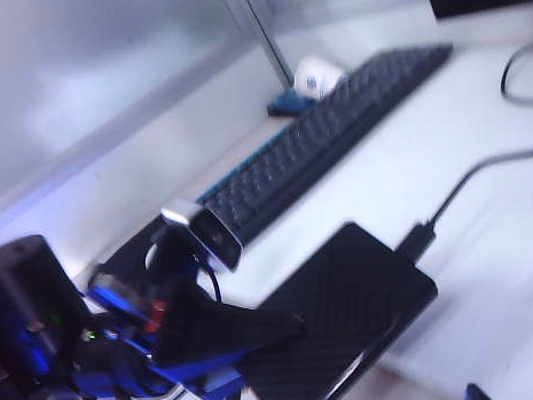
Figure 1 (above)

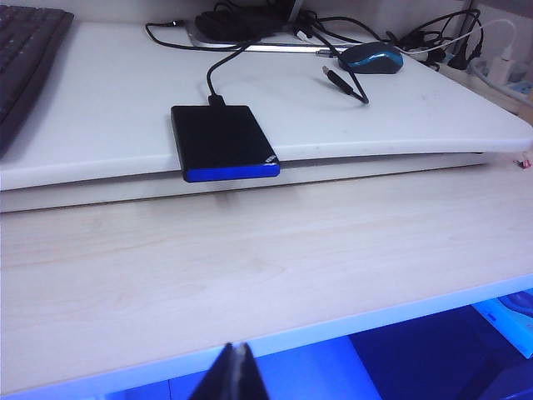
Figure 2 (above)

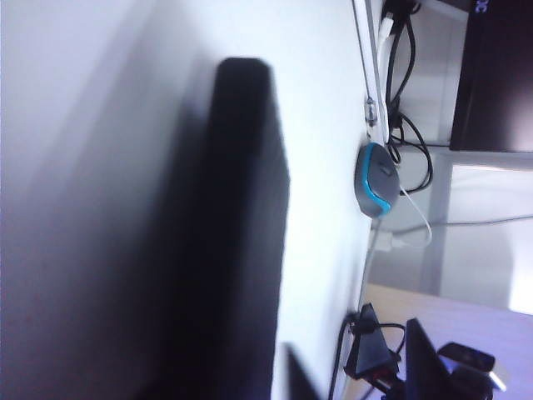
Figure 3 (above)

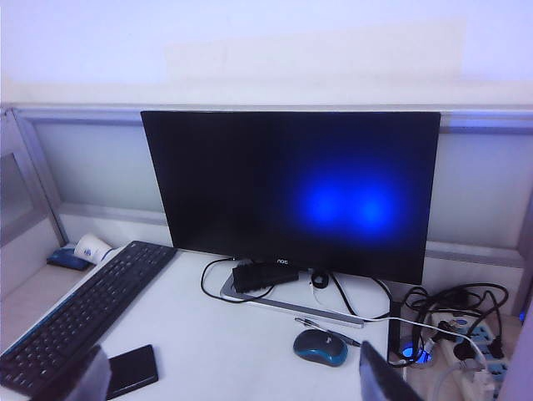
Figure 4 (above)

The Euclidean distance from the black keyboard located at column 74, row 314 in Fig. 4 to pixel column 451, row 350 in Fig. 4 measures 76 centimetres.
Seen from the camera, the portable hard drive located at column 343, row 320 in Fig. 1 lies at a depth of 30 centimetres.
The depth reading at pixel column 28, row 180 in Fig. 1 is 80 centimetres.
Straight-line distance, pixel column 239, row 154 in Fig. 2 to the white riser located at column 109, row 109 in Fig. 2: 16 centimetres.
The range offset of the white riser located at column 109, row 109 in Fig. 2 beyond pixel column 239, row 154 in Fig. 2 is 6 centimetres.
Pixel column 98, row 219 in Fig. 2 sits 33 centimetres from the camera.
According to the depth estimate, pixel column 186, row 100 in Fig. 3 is 12 centimetres from the camera.
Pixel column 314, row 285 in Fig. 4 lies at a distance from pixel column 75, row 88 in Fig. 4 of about 74 centimetres.
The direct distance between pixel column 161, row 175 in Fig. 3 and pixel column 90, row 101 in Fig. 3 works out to 3 centimetres.
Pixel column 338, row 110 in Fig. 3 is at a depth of 30 centimetres.
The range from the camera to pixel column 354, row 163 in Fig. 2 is 40 centimetres.
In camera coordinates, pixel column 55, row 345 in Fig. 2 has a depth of 23 centimetres.
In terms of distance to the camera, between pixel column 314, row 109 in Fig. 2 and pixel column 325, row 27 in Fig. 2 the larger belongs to pixel column 325, row 27 in Fig. 2.
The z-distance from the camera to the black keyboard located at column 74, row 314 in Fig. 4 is 81 centimetres.
